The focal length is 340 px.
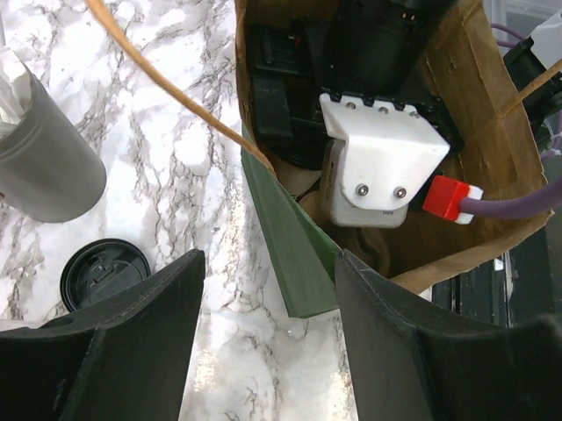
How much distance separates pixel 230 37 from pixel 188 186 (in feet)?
0.843

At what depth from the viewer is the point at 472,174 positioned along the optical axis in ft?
0.679

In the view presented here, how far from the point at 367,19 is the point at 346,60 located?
25 mm

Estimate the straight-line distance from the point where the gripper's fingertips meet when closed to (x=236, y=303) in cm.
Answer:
26.2

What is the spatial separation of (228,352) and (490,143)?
0.317m

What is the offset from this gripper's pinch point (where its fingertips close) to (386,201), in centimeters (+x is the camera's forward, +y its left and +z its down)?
(1.6, -5.6, -2.5)

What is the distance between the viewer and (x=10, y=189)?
0.320 m

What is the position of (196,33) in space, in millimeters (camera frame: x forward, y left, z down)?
(522, 133, -277)

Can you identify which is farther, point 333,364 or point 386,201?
point 333,364

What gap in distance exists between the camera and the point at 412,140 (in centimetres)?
16.2

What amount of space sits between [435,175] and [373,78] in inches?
2.65

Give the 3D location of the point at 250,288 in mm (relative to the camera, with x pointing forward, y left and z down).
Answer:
(401, 38, 86)

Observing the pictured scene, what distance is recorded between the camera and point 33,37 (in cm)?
48.9

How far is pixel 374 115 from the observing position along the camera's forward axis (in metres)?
0.183

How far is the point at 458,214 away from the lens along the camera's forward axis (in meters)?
0.157

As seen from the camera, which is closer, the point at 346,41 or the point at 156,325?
the point at 156,325

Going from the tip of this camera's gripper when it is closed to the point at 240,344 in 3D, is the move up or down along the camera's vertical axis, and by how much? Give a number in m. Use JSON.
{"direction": "down", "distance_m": 0.124}

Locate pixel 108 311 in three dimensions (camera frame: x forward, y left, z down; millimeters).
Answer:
(82, 42, 23)

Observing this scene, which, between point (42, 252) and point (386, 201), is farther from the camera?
point (42, 252)

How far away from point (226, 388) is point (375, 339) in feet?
1.069

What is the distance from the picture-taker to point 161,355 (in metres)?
0.097

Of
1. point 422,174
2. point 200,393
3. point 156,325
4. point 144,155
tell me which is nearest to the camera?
point 156,325

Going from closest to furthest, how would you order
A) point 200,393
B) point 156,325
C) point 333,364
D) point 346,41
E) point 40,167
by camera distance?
point 156,325, point 346,41, point 40,167, point 200,393, point 333,364

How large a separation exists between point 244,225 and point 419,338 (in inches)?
14.71

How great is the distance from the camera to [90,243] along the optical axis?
377 mm

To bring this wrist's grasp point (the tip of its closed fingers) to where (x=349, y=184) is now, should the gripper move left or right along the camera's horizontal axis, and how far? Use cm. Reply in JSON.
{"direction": "right", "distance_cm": 3.7}

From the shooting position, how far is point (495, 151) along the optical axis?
190 mm
